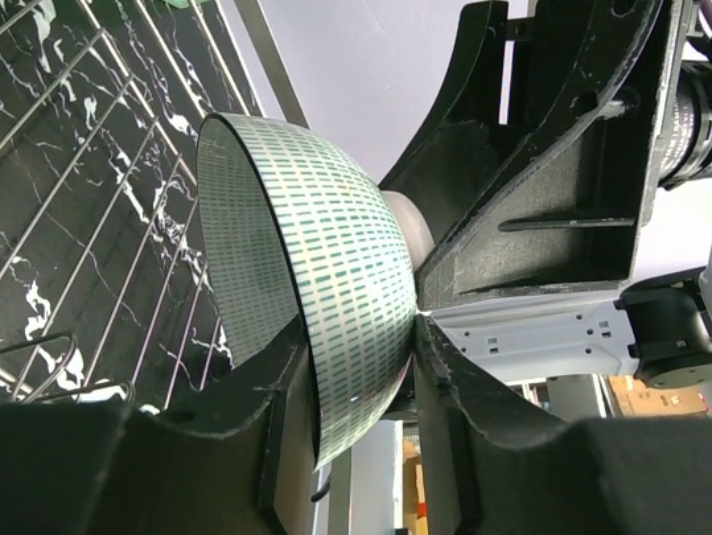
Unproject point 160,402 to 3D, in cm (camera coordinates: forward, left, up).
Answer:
(33.6, 12.5, -8.6)

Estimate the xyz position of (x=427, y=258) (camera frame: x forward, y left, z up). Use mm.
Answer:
(160, -22, 3)

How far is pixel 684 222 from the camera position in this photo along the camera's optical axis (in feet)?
2.269

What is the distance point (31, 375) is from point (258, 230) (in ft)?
0.482

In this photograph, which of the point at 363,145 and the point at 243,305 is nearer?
the point at 243,305

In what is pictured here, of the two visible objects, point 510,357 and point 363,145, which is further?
point 363,145

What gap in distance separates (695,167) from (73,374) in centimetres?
31.2

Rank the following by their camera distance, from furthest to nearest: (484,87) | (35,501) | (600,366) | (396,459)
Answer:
(396,459) > (600,366) > (484,87) > (35,501)

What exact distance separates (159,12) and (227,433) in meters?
0.434

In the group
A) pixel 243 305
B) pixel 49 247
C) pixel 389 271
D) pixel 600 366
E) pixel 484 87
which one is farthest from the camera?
pixel 600 366

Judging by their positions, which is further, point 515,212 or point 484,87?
point 484,87

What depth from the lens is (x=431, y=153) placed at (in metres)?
0.208

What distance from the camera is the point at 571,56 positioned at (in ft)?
0.614

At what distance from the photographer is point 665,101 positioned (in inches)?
6.16

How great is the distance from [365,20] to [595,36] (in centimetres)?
51.5

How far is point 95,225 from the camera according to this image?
0.304 m

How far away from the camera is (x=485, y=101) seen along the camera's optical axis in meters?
0.215

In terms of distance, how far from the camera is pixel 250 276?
0.188 m

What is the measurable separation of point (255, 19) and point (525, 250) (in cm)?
22.3

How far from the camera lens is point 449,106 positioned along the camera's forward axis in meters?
0.210

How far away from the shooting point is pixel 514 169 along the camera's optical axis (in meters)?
0.160

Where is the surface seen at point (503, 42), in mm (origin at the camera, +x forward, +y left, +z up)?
(212, -62, 95)

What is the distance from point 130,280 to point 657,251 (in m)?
0.709
